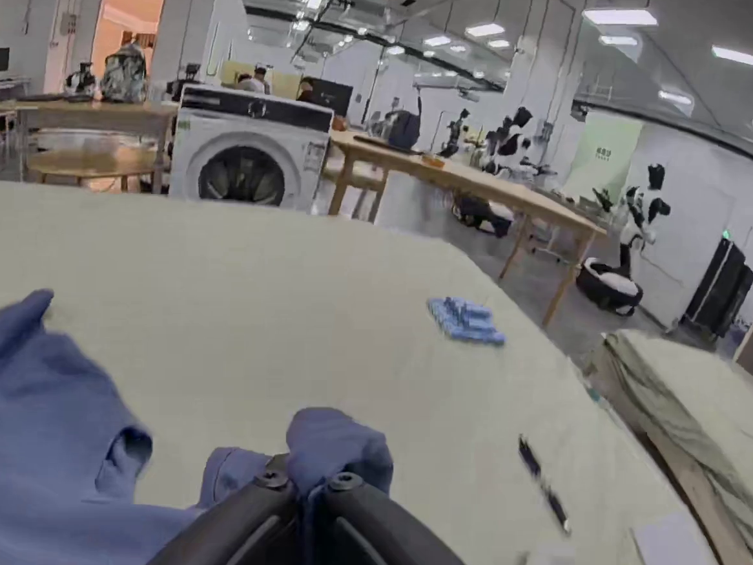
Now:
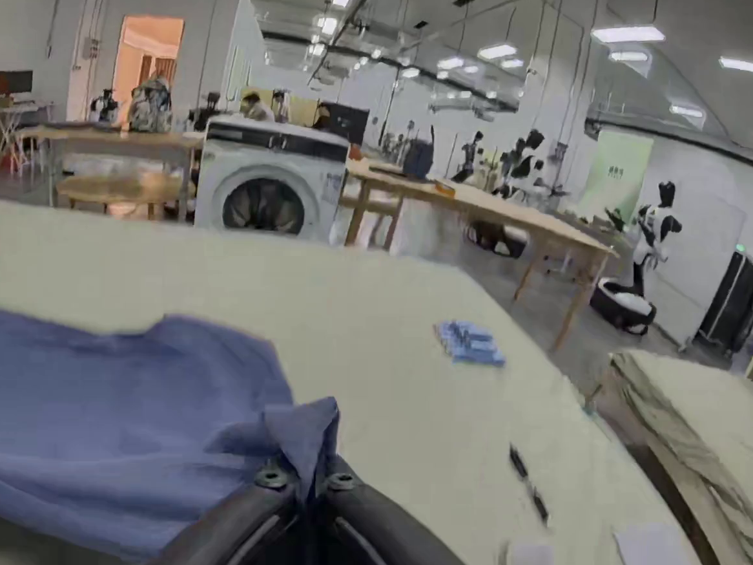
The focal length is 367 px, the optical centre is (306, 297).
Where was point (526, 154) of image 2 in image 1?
[512, 132]
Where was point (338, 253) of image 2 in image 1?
[322, 223]
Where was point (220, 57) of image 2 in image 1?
[201, 31]
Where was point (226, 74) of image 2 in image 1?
[207, 48]
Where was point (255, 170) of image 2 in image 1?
[233, 138]
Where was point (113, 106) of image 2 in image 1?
[89, 80]
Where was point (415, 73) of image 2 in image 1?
[400, 51]
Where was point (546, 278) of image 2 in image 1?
[532, 256]
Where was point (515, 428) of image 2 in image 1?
[521, 415]
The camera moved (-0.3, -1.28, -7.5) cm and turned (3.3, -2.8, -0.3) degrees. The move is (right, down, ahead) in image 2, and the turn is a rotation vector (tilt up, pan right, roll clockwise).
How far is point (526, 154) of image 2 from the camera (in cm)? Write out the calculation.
Same point in image 1: (512, 132)
Lens distortion: too large to triangulate
Depth by eye ≈ 355.1 cm
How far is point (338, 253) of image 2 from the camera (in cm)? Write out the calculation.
Same point in image 1: (322, 223)
Lens distortion: small
With the camera's turn undone = (322, 223) rotated by (-3.3, 2.8, 0.3) degrees = (340, 245)
Parallax in y = 245 - 253 = -8 px, too small to triangulate
Depth by eye ≈ 101.2 cm
